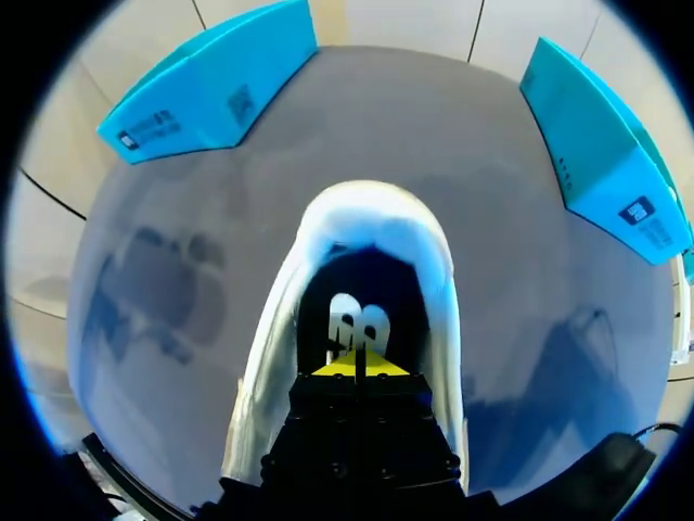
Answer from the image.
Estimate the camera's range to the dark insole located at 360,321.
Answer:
105 millimeters.
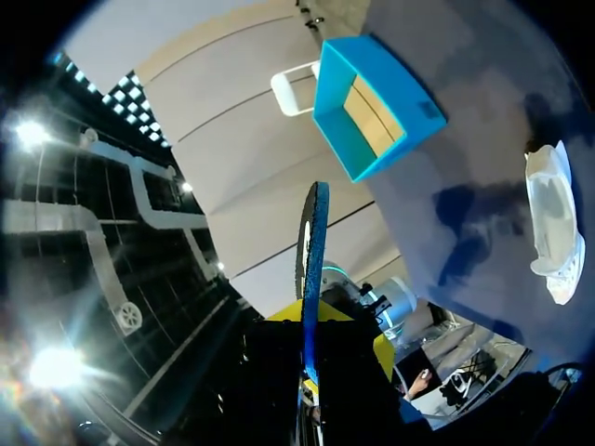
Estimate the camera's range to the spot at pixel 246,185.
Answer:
1774 millimeters.
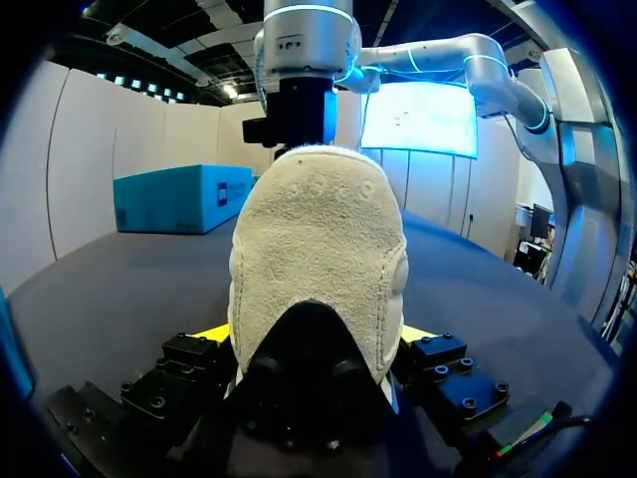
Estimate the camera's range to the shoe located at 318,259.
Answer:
69 millimeters.
